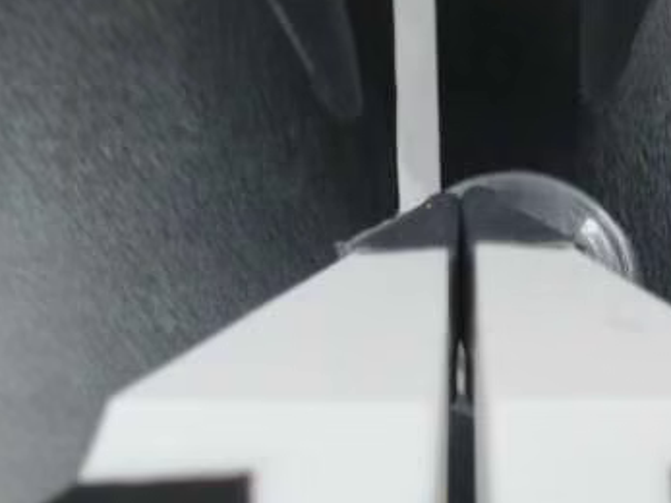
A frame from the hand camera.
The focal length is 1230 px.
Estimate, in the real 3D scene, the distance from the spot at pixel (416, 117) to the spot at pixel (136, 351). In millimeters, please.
Looks like 74 mm.
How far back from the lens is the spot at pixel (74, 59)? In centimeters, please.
I'd say 27.4 cm.
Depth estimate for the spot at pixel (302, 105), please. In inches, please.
Somewhere near 10.3 in.
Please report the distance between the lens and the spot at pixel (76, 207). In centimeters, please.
The spot at pixel (76, 207) sits about 26.3 cm away.
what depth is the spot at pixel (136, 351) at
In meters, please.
Roughly 0.250 m.
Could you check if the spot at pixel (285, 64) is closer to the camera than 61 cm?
Yes.
